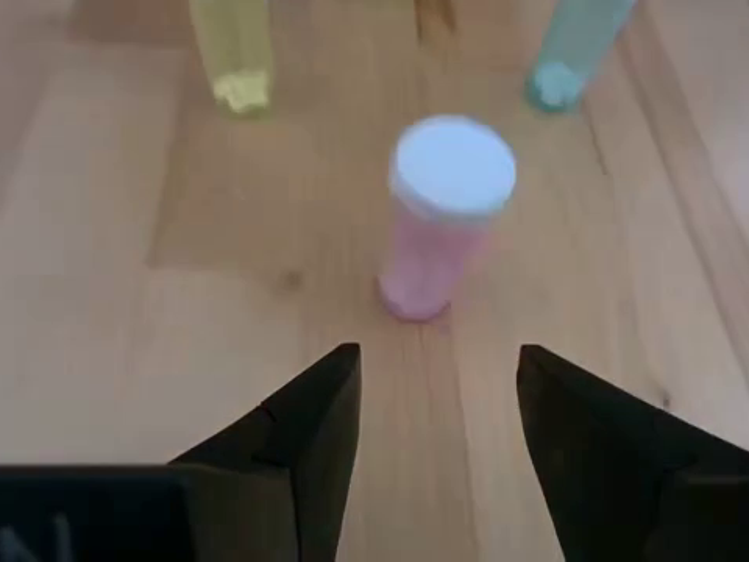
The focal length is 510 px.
hey, quick one: if someone slid the small pale bottle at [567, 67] over to the white round cap at [456, 164], would it be getting closer to the camera or farther from it? -> closer
Does the small pale bottle need to be pushed right or left to be horizontally centred in the photo? -> left
Moving the white round cap at [456, 164] toward the small pale bottle: up or down, as seen in the picture? -> up
Based on the image, is the white round cap at [456, 164] less than 6 cm across? -> yes
